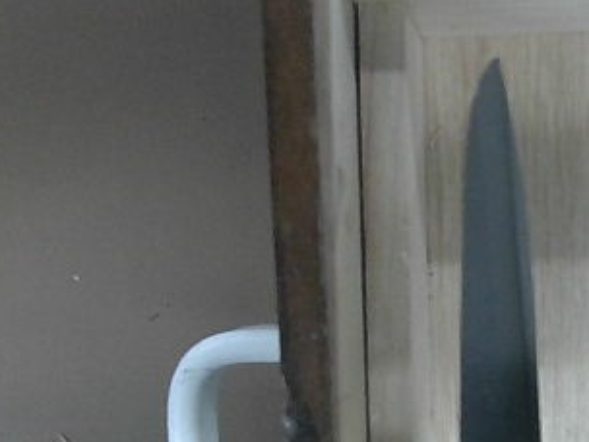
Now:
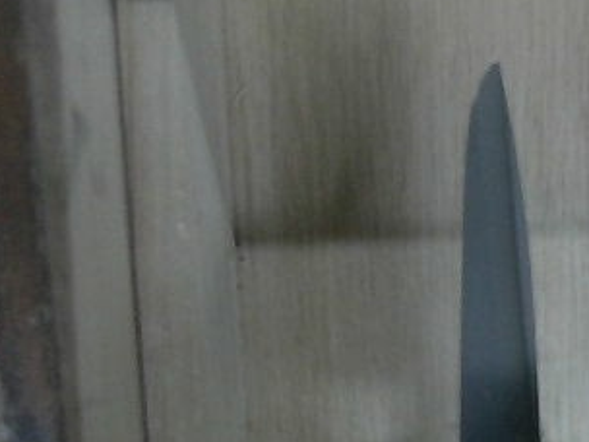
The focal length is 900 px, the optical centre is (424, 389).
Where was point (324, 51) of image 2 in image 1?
[509, 99]
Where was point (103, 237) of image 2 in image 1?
[351, 266]
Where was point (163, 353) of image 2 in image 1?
[385, 357]
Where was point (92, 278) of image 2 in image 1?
[346, 299]
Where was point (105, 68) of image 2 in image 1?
[355, 130]
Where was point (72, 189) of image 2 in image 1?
[338, 230]
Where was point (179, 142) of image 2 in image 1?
[404, 186]
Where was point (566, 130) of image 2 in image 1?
out of view
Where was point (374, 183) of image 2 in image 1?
[548, 211]
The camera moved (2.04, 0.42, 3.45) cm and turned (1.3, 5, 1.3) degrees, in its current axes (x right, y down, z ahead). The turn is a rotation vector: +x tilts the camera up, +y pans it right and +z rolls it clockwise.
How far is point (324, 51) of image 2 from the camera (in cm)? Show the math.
Match in image 1: (509, 99)
Lens distortion: small
With the camera's turn undone = (509, 99) rotated by (-1.3, -5, -1.3) degrees = (424, 122)
Shift in x = 424 - 324 = 100 px
Pixels from centre = 424 - 424 = 0 px
Depth = (focal length × move right - pixels from centre × move ahead) / shift = (900 × 2.04 - 0 × 3.45) / 100 = (1836 - 0) / 100 = 1836 / 100 = 18.4 cm
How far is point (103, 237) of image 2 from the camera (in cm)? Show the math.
Match in image 1: (351, 266)
Lens distortion: small
With the camera's turn undone = (351, 266) rotated by (-1.3, -5, -1.3) degrees = (269, 288)
Shift in x = 269 - 103 = 166 px
Pixels from centre = 269 - 424 = -155 px
Depth = (focal length × move right - pixels from centre × move ahead) / shift = (900 × 2.04 - (-155) × 3.45) / 166 = (1836 - (-534.75)) / 166 = 2370.75 / 166 = 14.3 cm
